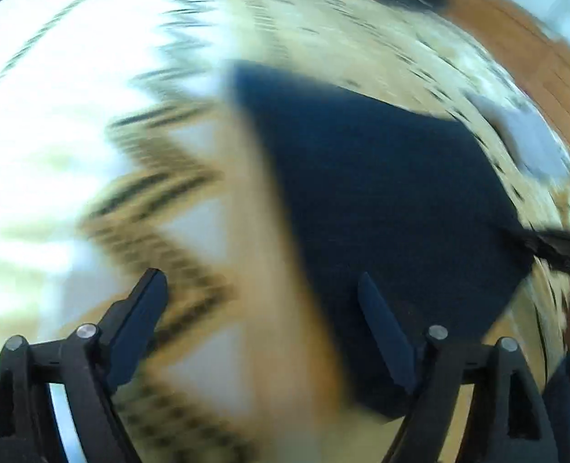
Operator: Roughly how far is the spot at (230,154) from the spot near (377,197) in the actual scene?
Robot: Around 0.104 metres.
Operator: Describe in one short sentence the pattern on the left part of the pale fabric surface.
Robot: It has dark zigzag bands on a cream and yellowish background.
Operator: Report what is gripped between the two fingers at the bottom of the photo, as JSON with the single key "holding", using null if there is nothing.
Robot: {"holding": null}
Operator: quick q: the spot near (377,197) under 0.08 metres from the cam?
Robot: No.
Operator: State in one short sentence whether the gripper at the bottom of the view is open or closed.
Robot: The gripper is open.
